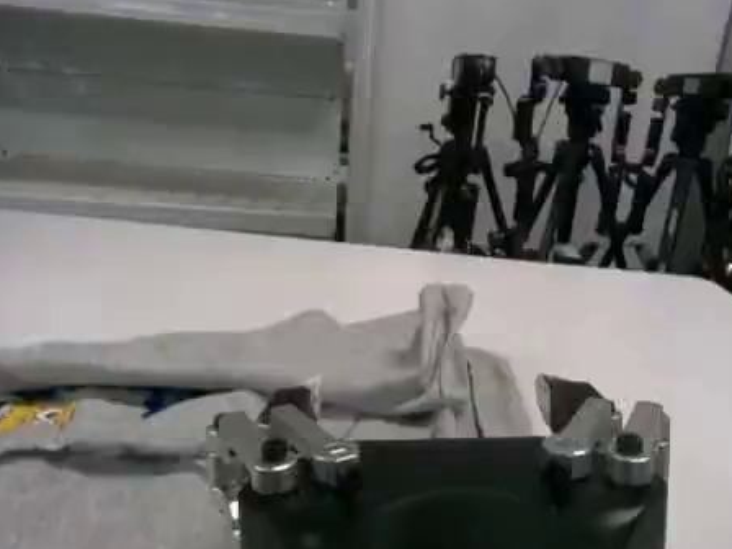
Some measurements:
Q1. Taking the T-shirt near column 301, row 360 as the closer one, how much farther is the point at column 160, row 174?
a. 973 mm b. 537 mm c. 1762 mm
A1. a.

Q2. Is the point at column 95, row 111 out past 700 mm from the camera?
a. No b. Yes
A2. b.

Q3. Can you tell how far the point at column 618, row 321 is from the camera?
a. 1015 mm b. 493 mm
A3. b.

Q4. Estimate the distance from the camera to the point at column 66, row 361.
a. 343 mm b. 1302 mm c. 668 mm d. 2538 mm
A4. a.

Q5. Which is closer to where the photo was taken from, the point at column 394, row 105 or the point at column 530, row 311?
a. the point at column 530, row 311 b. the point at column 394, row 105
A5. a.

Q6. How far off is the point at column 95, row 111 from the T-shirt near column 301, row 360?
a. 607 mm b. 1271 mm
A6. b.

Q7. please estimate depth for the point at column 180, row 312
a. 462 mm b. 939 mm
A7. a.

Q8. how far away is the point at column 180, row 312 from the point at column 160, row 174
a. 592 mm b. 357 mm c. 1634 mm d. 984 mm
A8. d.

